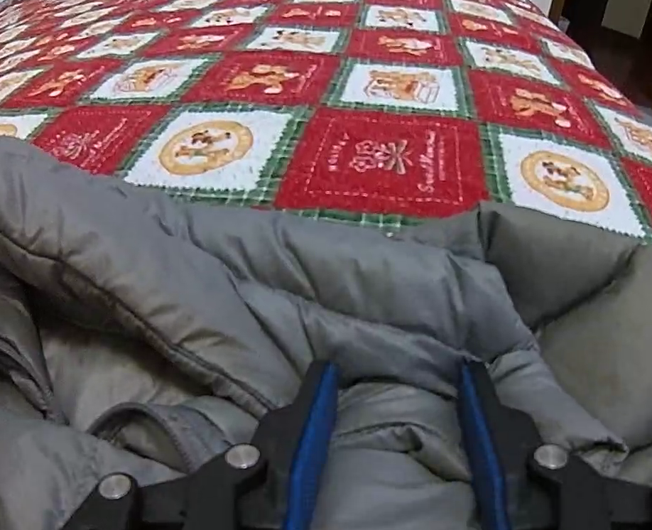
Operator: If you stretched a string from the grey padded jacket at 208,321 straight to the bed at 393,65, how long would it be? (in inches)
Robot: 10.4 in
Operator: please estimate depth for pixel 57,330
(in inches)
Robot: 4.9 in
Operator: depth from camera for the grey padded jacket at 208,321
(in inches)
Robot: 4.4 in
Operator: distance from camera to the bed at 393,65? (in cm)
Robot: 30.2 cm
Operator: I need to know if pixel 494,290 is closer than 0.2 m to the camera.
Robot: yes
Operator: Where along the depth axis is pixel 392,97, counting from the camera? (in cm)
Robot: 26.0 cm
